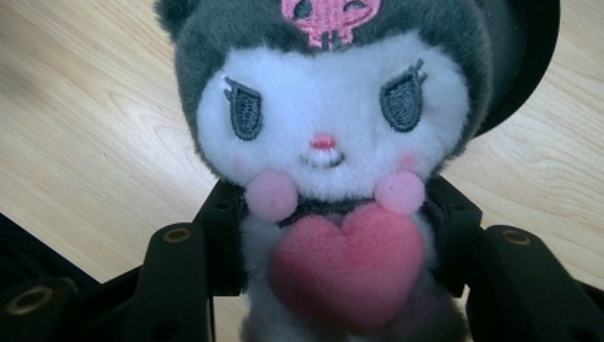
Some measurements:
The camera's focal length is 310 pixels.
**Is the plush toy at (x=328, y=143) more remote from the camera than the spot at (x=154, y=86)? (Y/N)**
N

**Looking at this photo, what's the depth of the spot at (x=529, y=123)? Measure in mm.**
226 mm

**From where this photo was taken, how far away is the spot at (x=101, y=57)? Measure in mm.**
242 mm

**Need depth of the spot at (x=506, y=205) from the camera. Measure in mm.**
233 mm

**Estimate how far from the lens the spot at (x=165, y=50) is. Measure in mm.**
239 mm

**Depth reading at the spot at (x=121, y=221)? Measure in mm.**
254 mm

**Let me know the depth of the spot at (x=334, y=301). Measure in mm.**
57 mm

